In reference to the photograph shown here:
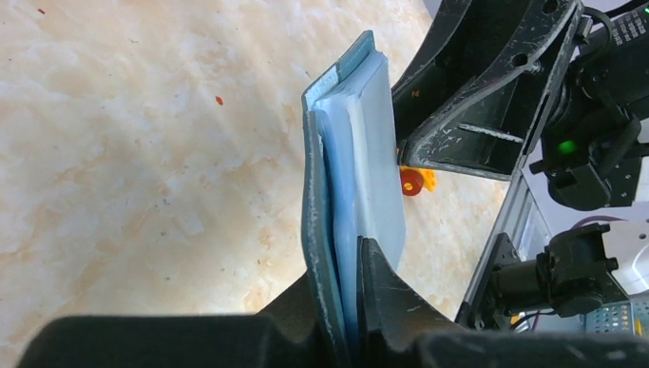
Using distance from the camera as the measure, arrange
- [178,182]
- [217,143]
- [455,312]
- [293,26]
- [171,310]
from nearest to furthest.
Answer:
[171,310]
[178,182]
[217,143]
[293,26]
[455,312]

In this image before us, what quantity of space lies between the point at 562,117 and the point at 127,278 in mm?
298

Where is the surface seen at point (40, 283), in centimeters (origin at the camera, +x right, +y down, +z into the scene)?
(-13.1, 4.6, 19.6)

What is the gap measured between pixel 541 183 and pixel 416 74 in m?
0.647

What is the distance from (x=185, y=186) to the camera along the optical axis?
0.867 ft

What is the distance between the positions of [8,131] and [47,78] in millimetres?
37

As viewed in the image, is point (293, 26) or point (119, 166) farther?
point (293, 26)

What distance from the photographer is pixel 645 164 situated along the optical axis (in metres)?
0.293

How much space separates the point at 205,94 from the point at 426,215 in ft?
0.925

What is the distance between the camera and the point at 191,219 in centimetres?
26.0

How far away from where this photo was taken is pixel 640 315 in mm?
894

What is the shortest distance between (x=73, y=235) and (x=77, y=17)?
12.9 centimetres

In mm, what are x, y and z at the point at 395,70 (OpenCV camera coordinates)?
(91, -143, 517)

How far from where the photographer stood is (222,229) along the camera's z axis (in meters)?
0.273

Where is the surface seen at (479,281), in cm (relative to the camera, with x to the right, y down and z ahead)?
(19.6, 12.4, 50.4)

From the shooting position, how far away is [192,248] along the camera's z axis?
0.833ft

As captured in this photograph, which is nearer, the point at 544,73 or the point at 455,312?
the point at 544,73

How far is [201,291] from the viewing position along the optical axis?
0.250 m

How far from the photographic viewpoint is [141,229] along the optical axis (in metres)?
0.236

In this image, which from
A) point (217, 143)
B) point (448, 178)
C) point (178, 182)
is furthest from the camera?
point (448, 178)

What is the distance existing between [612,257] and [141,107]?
0.456m

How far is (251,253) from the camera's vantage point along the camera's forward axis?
0.284 meters

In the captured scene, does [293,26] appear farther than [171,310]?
Yes
